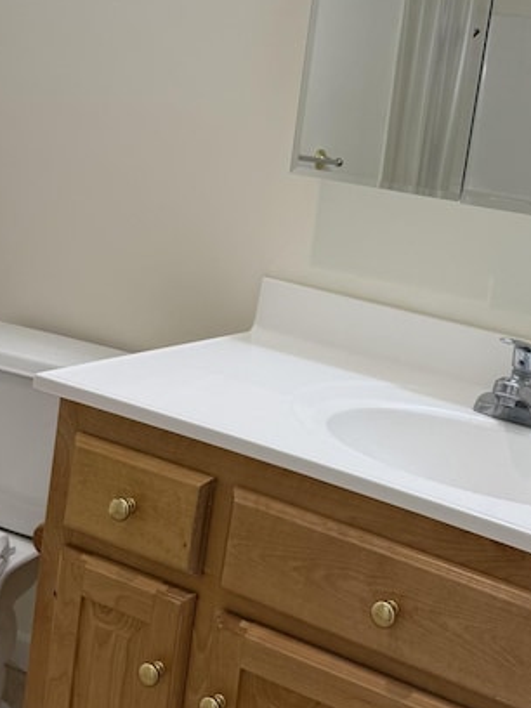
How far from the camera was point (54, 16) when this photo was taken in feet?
6.46

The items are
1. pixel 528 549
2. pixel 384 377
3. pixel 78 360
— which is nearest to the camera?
pixel 528 549

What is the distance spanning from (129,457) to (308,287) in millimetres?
550

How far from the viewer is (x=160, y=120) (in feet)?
6.16

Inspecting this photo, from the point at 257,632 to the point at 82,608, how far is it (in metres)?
0.27

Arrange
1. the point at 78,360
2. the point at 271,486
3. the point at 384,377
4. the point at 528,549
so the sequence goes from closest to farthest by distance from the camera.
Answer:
1. the point at 528,549
2. the point at 271,486
3. the point at 384,377
4. the point at 78,360

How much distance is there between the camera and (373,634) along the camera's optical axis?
3.77 ft

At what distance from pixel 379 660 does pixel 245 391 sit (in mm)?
414

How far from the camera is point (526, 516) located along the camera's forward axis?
1071 millimetres

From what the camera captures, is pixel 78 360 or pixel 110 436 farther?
pixel 78 360

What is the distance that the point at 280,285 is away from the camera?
1.75m

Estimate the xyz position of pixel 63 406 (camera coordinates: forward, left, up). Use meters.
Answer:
(1.38, 0.27, -0.07)

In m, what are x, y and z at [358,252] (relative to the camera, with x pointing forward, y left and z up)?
(1.72, -0.16, 0.17)

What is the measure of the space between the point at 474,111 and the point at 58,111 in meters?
0.89

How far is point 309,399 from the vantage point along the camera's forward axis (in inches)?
55.6

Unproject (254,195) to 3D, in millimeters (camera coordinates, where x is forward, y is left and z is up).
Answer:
(1797, 20, 284)

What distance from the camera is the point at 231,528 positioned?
4.09 feet

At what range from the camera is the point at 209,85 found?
1814 mm

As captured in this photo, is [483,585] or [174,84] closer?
[483,585]

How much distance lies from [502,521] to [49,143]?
1.32 m

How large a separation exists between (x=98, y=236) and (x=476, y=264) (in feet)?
2.52

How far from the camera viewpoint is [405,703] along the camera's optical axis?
1.14m

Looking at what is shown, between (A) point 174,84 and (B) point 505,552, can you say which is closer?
(B) point 505,552
